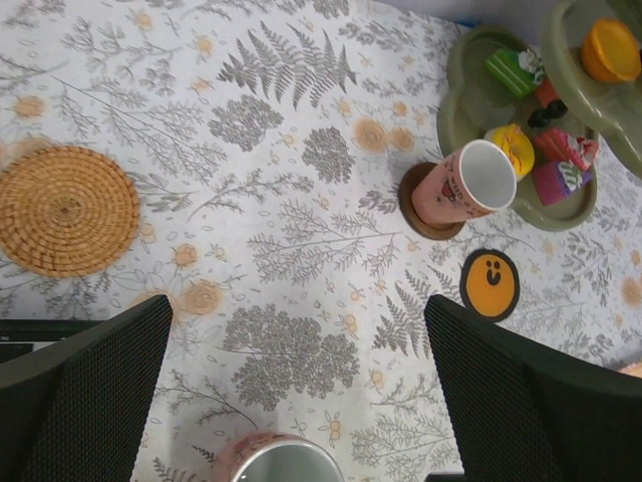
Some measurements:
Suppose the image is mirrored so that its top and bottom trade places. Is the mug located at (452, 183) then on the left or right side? Right
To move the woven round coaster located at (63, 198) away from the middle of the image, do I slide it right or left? Left
